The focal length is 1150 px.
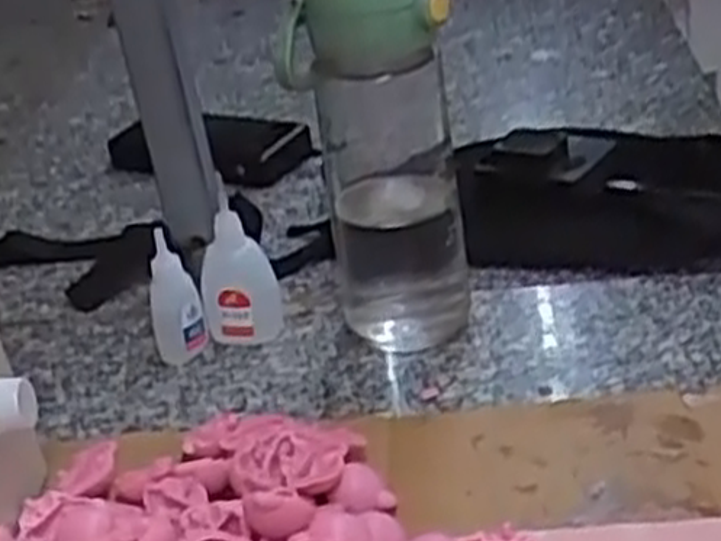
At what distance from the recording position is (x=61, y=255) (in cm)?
77.3

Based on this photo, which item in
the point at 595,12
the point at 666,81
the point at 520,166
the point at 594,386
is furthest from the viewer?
the point at 595,12

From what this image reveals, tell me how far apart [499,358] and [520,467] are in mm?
95

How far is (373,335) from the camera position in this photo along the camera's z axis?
641 mm

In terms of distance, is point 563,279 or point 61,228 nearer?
point 563,279

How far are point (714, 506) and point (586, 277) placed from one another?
20.7 centimetres

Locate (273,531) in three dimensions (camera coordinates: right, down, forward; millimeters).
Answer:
(-34, 102, 448)

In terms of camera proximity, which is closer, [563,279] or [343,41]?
[343,41]

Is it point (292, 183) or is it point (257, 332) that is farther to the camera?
point (292, 183)

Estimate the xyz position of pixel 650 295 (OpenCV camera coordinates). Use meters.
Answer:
(0.162, 0.014, 0.644)

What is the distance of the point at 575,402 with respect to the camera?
0.572m

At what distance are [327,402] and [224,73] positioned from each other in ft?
1.369

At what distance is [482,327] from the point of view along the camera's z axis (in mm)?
641

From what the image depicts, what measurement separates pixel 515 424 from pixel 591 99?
38.8cm

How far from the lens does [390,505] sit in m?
0.517

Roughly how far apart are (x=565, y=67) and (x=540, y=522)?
1.690 ft

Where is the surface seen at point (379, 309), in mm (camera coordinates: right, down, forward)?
(11, 22, 651)

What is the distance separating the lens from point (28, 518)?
0.517m

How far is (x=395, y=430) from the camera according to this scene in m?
0.562

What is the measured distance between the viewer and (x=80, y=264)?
0.758 meters

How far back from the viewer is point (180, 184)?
87.5cm

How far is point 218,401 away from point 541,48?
482mm

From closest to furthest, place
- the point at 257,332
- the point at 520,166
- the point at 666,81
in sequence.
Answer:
the point at 257,332
the point at 520,166
the point at 666,81
